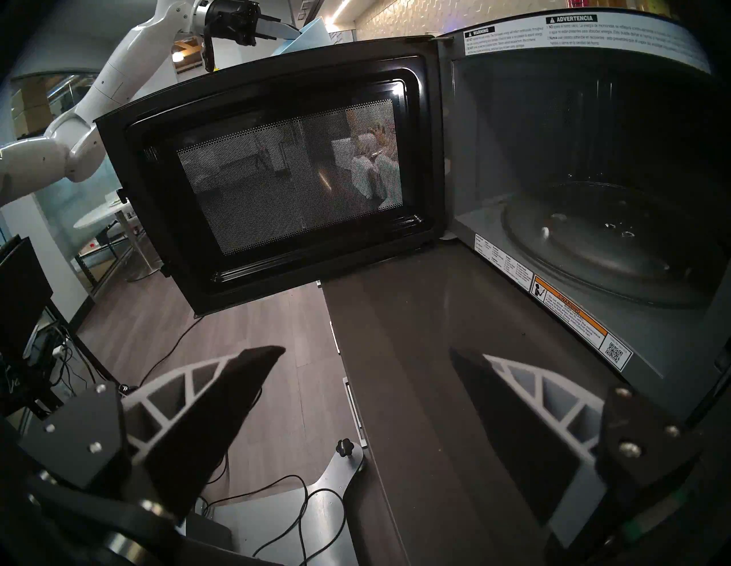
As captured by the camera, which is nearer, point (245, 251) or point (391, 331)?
point (391, 331)

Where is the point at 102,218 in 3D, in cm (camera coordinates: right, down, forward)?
(-231.2, -50.7, 209.3)

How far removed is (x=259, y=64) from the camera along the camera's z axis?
0.271 m

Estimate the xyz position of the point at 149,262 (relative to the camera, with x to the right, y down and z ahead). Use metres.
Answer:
(-2.256, -0.137, 2.699)

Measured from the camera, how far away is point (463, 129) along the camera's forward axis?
37.4 cm

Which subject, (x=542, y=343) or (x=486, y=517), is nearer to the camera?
(x=486, y=517)

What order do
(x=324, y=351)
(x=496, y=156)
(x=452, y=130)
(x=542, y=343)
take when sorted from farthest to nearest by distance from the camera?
(x=324, y=351), (x=496, y=156), (x=452, y=130), (x=542, y=343)

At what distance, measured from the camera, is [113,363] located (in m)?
1.603

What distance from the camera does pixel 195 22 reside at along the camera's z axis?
0.356 metres

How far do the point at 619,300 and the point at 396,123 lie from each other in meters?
0.332

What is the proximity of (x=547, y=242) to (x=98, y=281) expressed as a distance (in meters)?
3.848

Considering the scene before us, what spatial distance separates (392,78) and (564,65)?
0.984ft

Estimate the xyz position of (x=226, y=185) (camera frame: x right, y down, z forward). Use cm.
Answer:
(-17.2, -11.4, 33.7)

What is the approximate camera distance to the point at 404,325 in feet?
1.103

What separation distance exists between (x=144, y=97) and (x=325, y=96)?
0.207m

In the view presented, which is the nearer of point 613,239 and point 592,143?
point 613,239

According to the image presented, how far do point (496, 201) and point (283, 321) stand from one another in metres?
1.468

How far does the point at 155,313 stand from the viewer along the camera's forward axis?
78.06 inches

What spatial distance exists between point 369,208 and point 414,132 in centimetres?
12.2

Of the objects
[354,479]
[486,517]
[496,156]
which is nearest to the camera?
[486,517]

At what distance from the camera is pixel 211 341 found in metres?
1.630

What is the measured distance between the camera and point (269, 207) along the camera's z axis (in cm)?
37.0

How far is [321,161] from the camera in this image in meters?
0.359
